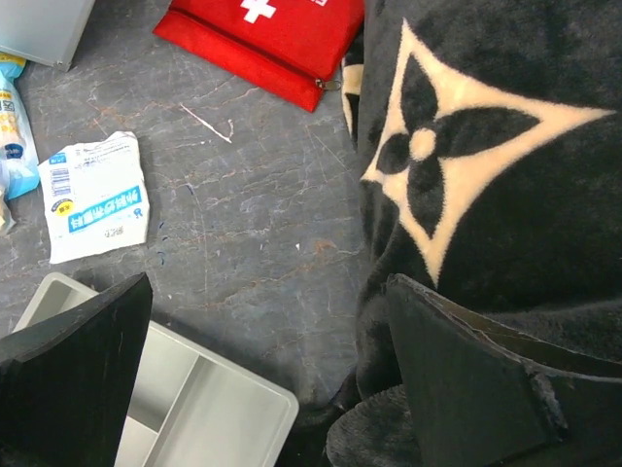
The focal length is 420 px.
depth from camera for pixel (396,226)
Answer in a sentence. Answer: It's about 267mm away.
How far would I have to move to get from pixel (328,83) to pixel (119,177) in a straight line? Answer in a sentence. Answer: That's roughly 221mm.
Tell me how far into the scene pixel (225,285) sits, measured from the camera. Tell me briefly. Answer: Around 371mm.
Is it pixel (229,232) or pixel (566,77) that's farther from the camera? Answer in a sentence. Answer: Pixel (229,232) lies farther out.
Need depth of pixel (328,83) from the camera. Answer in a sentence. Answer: That's 420mm.
